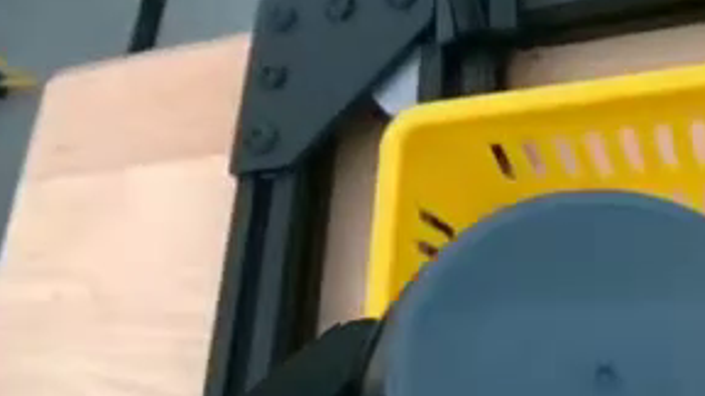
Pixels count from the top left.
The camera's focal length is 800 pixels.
Operator: What is the depth value of the dark grey mini bottle at pixel (600,394), in inches?
Robot: 2.6 inches
Operator: What is the depth value of the spot at pixel (246,196), in inches?
Robot: 8.9 inches
Operator: What is the depth value of the spot at pixel (290,196), in inches?
Robot: 8.7 inches
Operator: What is the depth value of the spot at pixel (532,152), in inches?
Robot: 6.7 inches
Operator: What is the depth value of the spot at pixel (72,52), in inches?
Robot: 67.4 inches
Operator: What is the depth value of the spot at pixel (356,157), in inches?
Robot: 9.3 inches
Operator: the depth at the spot at pixel (52,96), in inches?
Robot: 12.6 inches
